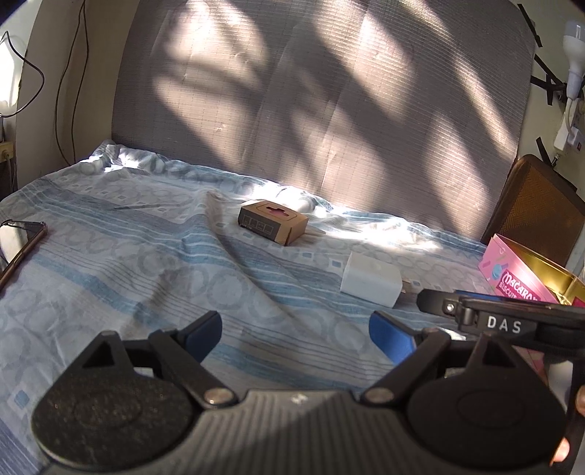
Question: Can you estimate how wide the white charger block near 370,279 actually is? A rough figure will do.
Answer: Somewhere near 56mm.

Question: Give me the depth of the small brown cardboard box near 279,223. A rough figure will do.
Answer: Depth: 296mm.

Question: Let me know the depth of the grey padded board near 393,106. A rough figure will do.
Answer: About 378mm from the camera.

